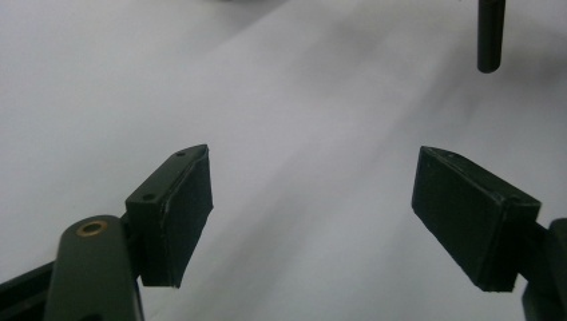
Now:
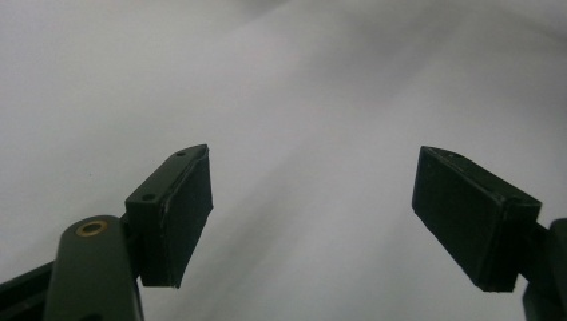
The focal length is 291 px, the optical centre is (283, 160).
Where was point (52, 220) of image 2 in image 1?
[38, 252]
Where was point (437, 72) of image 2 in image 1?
[427, 73]
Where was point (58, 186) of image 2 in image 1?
[43, 218]
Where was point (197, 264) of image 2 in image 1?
[183, 289]
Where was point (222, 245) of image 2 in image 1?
[208, 268]
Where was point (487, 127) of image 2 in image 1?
[480, 127]
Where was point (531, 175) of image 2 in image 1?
[528, 175]
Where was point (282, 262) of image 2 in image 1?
[270, 283]
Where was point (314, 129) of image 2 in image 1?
[301, 141]
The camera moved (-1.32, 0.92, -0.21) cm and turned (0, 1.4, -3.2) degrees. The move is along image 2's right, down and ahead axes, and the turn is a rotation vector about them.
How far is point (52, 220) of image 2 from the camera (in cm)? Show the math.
Match in image 1: (38, 252)
Lens distortion: small
With the camera's turn undone = (38, 252) rotated by (0, -1.4, 3.2) degrees = (21, 240)
Shift in x = 21 - 52 = -31 px
Pixels from centre = 21 - 283 = -262 px
Depth = (focal length · move right - pixels from centre · move ahead) / shift = (291 · (-1.32) - (-262) · (-0.21)) / (-31) = (-384.12 - 55.02) / (-31) = -439.14 / (-31) = 14.2 cm
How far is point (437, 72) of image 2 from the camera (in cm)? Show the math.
Match in image 1: (427, 73)
Lens distortion: small
With the camera's turn undone = (427, 73) rotated by (0, -1.4, 3.2) degrees = (423, 82)
Shift in x = 423 - 437 = -14 px
Pixels from centre = 423 - 283 = 140 px
Depth = (focal length · move right - pixels from centre · move ahead) / shift = (291 · (-1.32) - 140 · (-0.21)) / (-14) = (-384.12 - (-29.4)) / (-14) = -354.72 / (-14) = 25.3 cm
